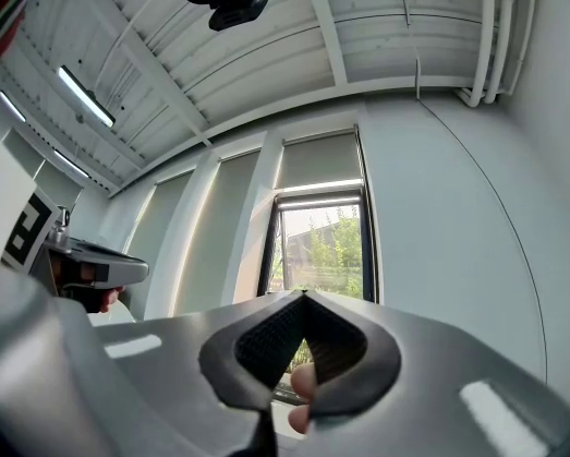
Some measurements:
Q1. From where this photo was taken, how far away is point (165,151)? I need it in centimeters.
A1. 229.7

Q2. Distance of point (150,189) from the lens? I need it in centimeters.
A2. 268.5

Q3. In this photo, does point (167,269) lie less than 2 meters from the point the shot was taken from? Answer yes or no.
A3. Yes

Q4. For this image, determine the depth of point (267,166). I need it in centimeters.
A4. 131.0

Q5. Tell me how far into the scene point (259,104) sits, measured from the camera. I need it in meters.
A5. 1.510

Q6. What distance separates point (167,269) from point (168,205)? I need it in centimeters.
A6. 119.2

